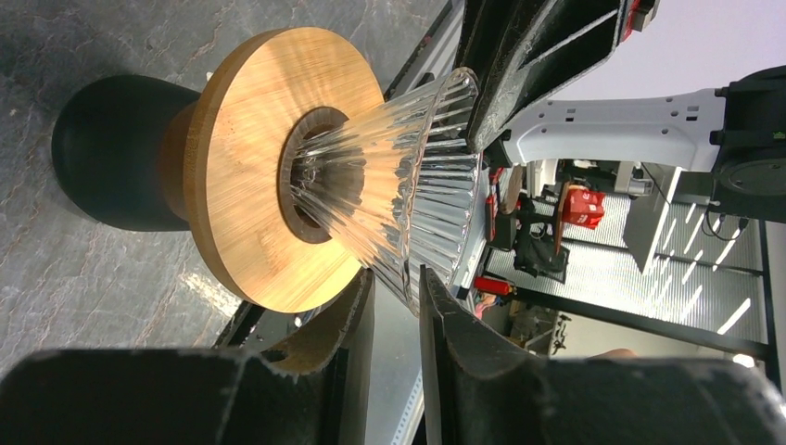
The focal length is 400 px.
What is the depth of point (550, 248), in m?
3.923
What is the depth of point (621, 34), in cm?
17.3
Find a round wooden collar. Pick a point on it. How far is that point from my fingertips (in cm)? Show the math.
Where the fingertips would meet: at (394, 273), depth ≈ 14.9 cm
Round wooden collar: at (296, 71), depth ≈ 14.8 cm
Forward = object depth - fingertip depth = 14.8 - 14.9 = -0.1 cm
Right of the fingertips ≈ -3.7 cm
Down from the fingertips ≈ -7.5 cm
Straight-line distance = √(forward² + right² + down²) = √((-0.1)² + (-3.7)² + (-7.5)²) = 8.4 cm
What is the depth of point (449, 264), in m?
0.175
